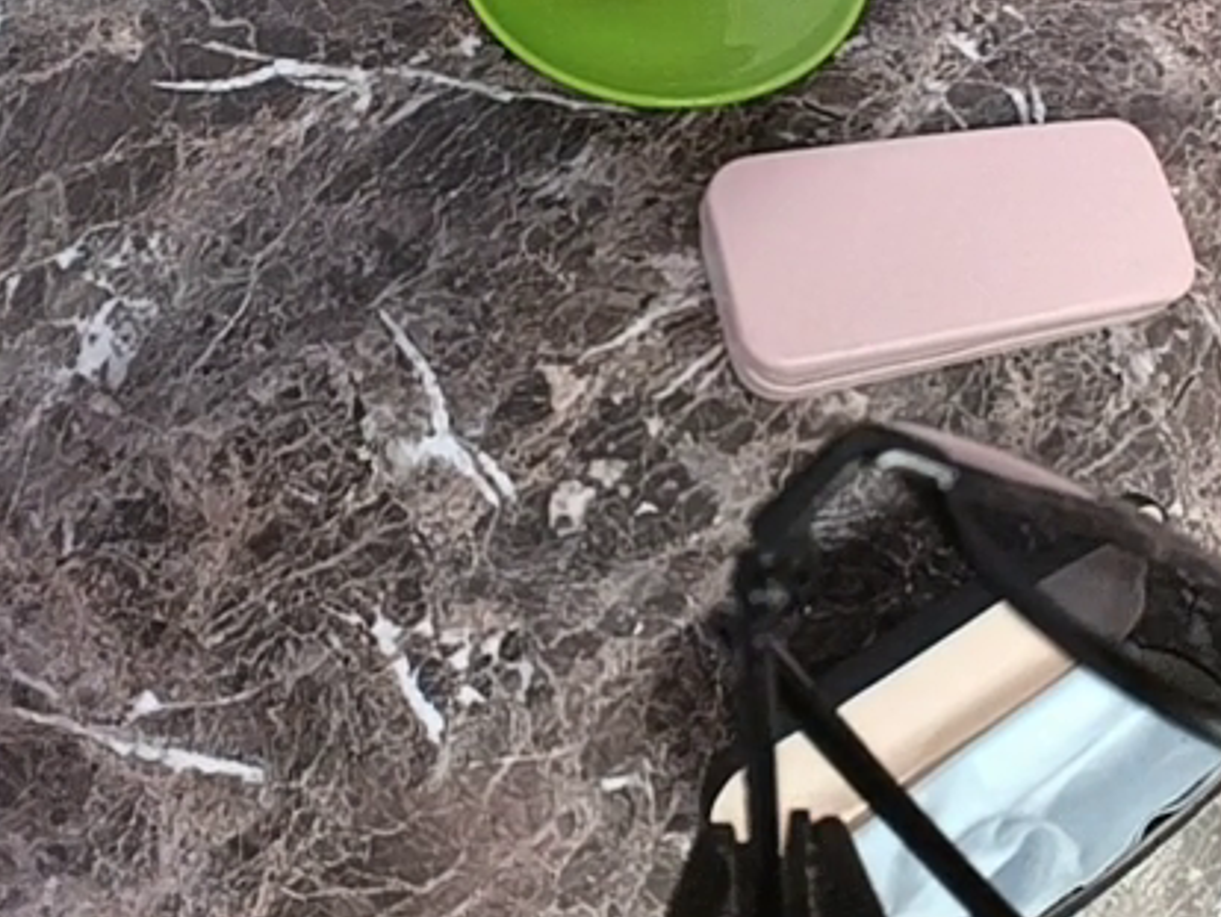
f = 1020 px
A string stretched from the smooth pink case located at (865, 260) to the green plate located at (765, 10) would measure 4.2 inches.
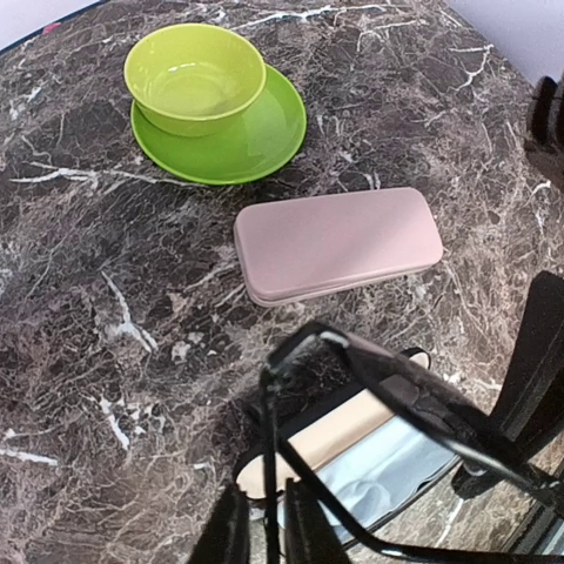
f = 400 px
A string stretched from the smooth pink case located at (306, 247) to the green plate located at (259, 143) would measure 4.2 inches.
